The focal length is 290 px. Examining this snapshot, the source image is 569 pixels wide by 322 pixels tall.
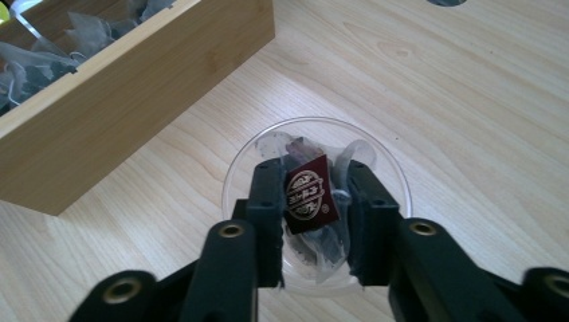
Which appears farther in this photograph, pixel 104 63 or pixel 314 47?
pixel 314 47

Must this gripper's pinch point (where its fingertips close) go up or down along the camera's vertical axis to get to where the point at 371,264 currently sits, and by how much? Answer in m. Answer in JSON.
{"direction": "down", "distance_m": 0.022}

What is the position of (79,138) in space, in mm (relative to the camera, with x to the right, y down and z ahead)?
(-128, -14, 182)

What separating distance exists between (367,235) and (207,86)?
7.99 inches

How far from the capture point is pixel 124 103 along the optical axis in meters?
0.19

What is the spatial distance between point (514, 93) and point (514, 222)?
0.11 metres

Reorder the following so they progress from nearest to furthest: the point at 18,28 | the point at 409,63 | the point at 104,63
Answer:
the point at 104,63 < the point at 18,28 < the point at 409,63

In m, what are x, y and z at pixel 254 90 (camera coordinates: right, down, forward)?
(-0.025, -0.059, 0.246)

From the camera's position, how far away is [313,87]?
9.66 inches

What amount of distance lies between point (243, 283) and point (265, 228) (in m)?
0.02

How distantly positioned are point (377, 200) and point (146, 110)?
18.7 cm

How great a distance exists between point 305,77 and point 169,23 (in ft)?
0.38

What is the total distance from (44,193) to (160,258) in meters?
0.09

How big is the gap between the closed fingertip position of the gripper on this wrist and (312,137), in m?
0.12

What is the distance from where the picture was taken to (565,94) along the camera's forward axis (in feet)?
0.77

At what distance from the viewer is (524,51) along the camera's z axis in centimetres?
25.3

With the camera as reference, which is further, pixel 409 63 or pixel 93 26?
pixel 409 63

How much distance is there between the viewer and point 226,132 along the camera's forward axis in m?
0.23

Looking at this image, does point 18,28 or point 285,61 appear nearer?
point 18,28

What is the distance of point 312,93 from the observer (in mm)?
243

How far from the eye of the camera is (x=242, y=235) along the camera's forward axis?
67 millimetres

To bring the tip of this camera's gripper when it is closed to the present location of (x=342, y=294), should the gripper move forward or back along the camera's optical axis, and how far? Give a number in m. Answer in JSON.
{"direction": "forward", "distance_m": 0.067}

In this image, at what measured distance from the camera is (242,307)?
0.160 ft

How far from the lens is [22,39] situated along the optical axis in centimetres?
19.1

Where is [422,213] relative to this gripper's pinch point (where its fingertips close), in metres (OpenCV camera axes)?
(0.085, 0.030, 0.085)

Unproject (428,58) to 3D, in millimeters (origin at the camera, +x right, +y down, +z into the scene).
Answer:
(127, -90, 254)

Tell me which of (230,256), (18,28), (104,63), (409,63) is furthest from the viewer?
(409,63)
